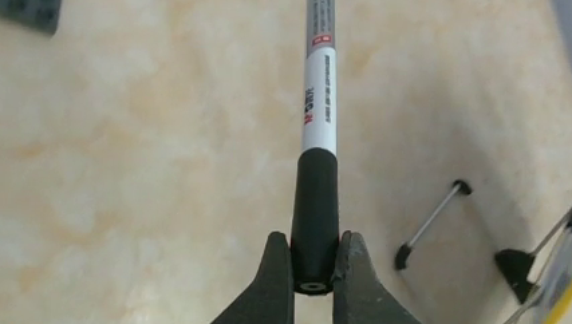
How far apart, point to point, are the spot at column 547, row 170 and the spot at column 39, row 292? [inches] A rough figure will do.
I get 26 in.
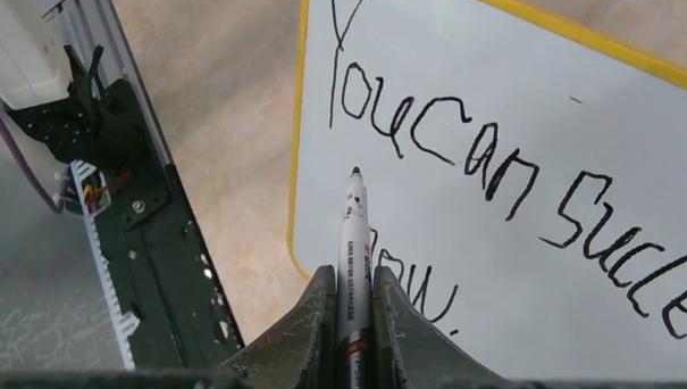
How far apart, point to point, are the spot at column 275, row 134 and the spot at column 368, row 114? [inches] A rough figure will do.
I get 10 in.
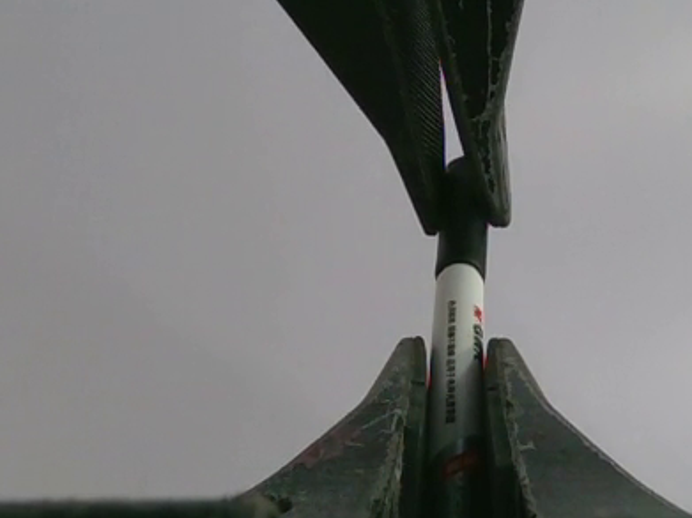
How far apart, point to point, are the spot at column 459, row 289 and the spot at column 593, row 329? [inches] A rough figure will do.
I get 24 in.
